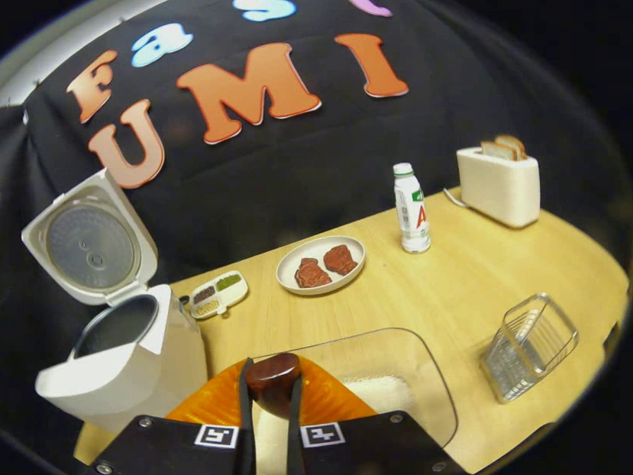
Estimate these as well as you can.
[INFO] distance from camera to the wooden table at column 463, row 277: 14 inches.
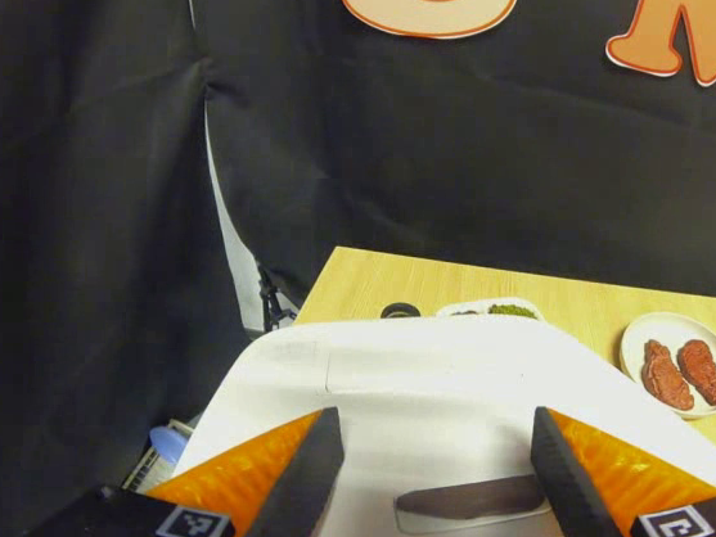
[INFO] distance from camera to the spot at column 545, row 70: 19 inches.
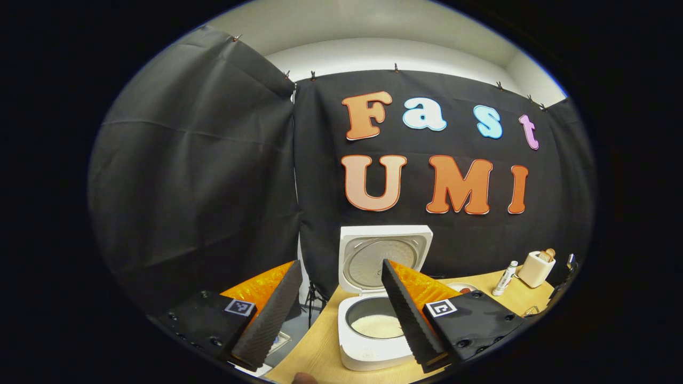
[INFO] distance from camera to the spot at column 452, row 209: 27 inches.
